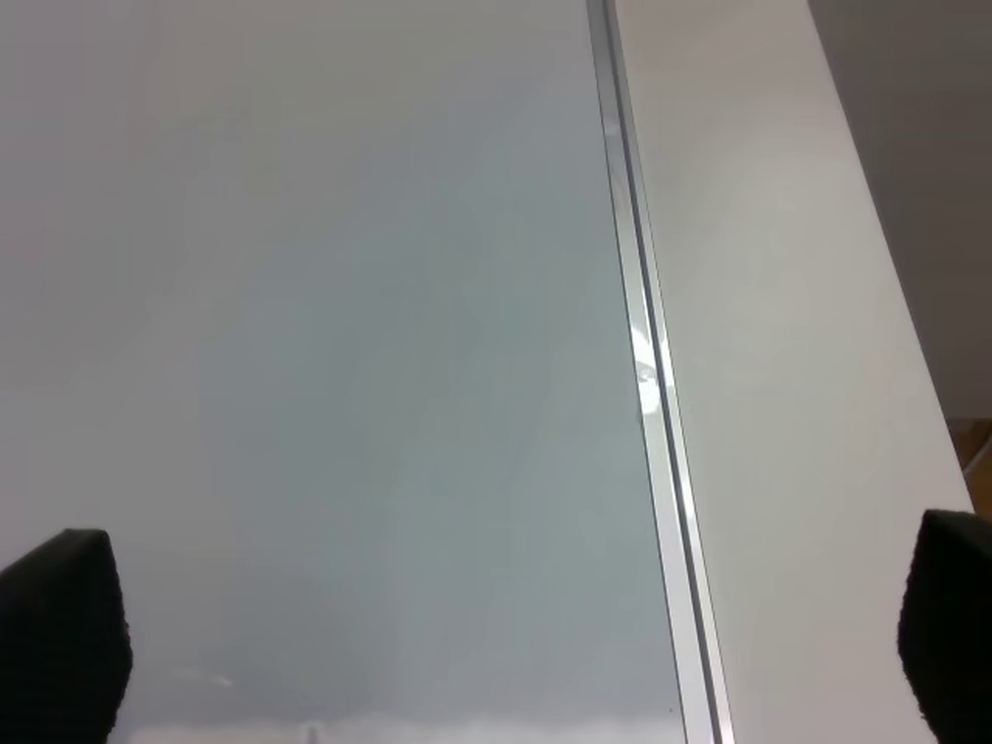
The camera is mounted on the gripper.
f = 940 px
how much further forward from the gripper tips to the whiteboard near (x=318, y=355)
Measure in mm.
=> 305
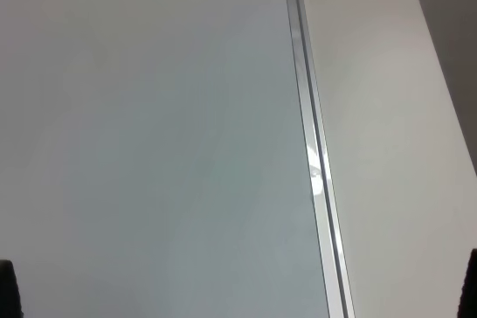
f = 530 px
how much further forward from the gripper tips to the whiteboard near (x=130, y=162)
Measure in mm.
=> 305
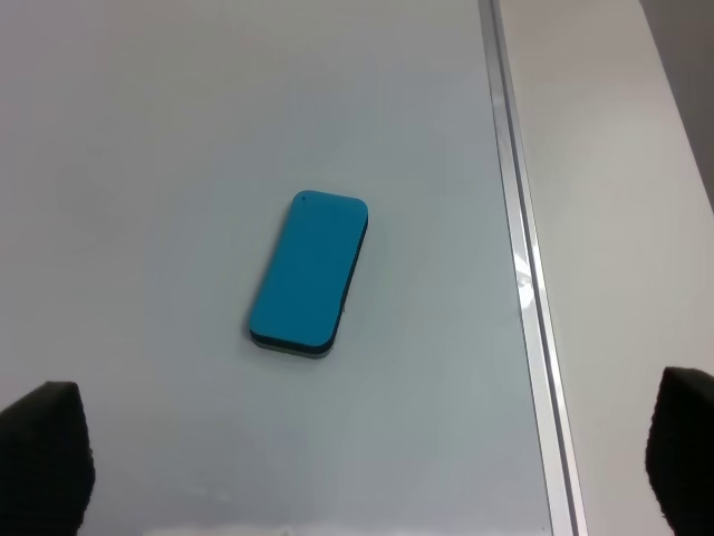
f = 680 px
how much further forward from the gripper tips to the whiteboard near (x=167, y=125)
Measure in mm.
=> 403
